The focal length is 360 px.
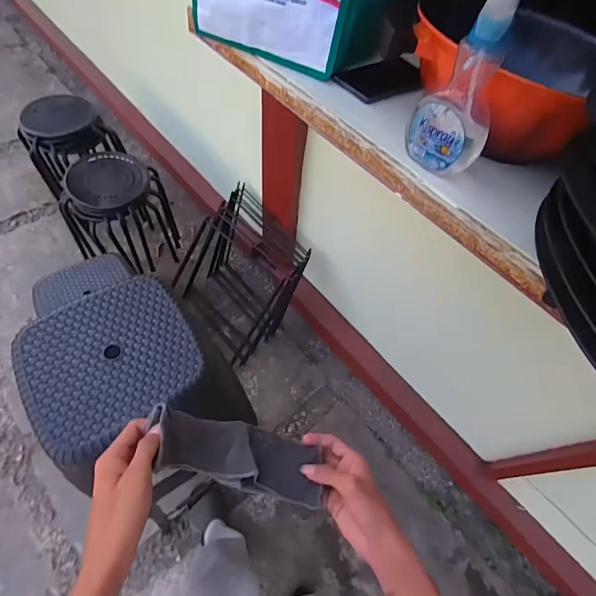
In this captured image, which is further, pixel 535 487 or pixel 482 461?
pixel 482 461

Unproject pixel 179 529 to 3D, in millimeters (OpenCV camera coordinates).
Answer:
(-396, 773, 1289)

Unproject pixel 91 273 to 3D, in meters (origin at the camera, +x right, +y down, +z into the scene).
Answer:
(-0.635, -0.079, 1.137)

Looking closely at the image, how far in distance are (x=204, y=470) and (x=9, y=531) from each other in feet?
4.292

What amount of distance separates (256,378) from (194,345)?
963 millimetres

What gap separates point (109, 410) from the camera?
1.909ft

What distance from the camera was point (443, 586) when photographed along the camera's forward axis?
126.4cm

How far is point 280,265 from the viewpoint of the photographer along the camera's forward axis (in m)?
1.567

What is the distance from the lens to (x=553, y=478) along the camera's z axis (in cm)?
108.5

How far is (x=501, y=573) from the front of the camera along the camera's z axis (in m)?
1.286

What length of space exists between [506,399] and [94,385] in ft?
3.819

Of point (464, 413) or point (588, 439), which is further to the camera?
point (464, 413)

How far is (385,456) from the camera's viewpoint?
4.792ft

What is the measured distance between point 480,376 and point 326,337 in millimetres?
644

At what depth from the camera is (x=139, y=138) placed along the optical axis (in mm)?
2169

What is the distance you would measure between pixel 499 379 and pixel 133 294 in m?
1.111

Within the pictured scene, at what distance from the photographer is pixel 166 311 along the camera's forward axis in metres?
0.671

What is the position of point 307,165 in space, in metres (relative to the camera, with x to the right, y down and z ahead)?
(0.030, -0.424, 1.106)

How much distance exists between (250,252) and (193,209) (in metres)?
0.473

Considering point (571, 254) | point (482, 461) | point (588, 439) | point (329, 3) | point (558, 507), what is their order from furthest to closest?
point (482, 461)
point (558, 507)
point (588, 439)
point (329, 3)
point (571, 254)

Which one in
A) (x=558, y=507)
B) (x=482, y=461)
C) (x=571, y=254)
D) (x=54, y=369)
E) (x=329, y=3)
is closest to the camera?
(x=571, y=254)

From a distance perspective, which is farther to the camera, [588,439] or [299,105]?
[588,439]

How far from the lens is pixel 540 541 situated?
1.193 metres
